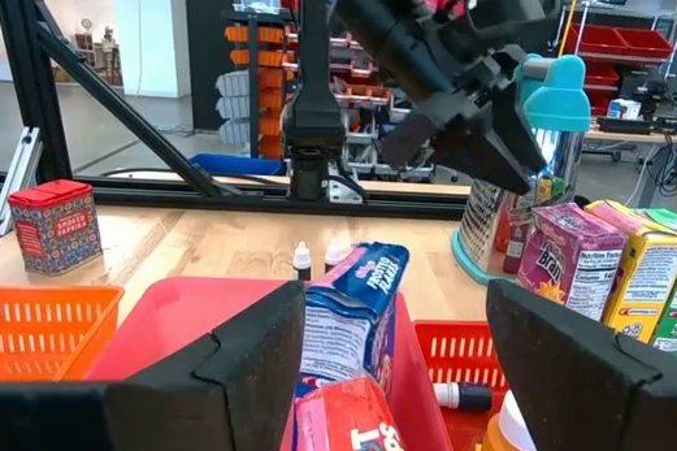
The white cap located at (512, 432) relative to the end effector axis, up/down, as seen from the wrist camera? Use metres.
Estimate: 0.089 m down.
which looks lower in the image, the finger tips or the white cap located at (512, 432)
The white cap located at (512, 432) is lower in the image.
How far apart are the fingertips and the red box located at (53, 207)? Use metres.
That's about 0.429 m.
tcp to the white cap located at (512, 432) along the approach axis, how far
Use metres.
Around 0.039 m forward.
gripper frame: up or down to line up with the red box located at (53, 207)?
It's down.
